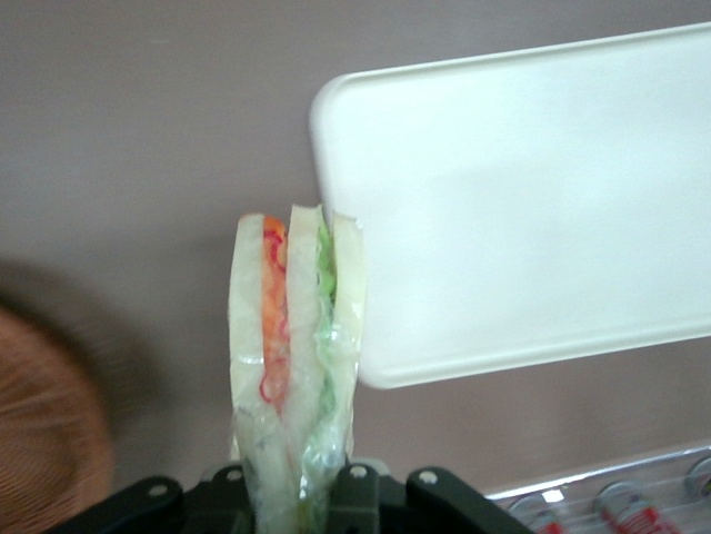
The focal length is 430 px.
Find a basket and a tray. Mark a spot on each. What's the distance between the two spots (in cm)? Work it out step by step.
Basket: pixel (46, 434), depth: about 37.8 cm
Tray: pixel (522, 211), depth: about 36.8 cm
Gap in the image plane: about 45.9 cm
Depth gap = 37.8 - 36.8 = 1.0 cm
Straight-line distance = sqrt(gap in the image plane^2 + depth gap^2) = sqrt(45.9^2 + 1.0^2) = 45.9 cm
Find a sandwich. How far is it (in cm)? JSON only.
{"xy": [296, 366], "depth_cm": 12.5}
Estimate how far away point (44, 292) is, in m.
0.360
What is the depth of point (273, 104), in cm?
33.4
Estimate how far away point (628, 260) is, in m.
0.387
